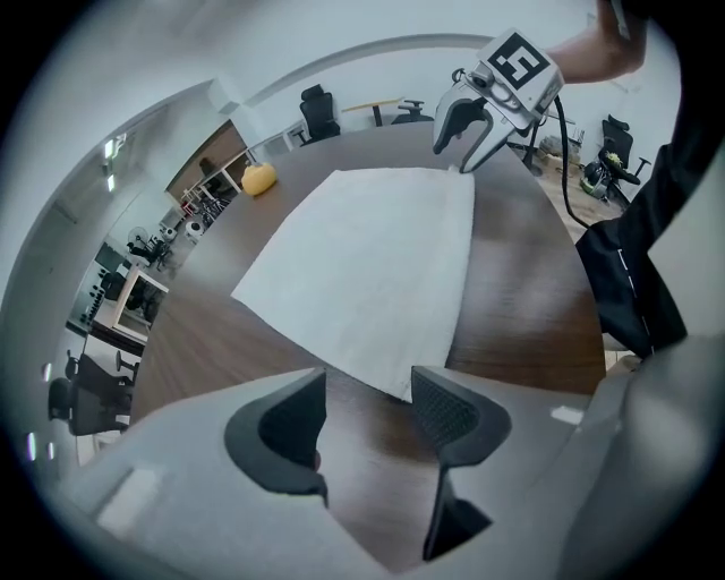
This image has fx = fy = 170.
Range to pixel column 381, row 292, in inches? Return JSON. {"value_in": 6.1}
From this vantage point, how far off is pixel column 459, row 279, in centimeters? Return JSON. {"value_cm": 14.2}
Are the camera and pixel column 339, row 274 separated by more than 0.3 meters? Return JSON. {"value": false}
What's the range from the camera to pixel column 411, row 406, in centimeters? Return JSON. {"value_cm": 10.5}
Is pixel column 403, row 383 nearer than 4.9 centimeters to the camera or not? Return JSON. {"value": false}
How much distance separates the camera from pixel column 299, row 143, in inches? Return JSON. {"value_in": 82.2}
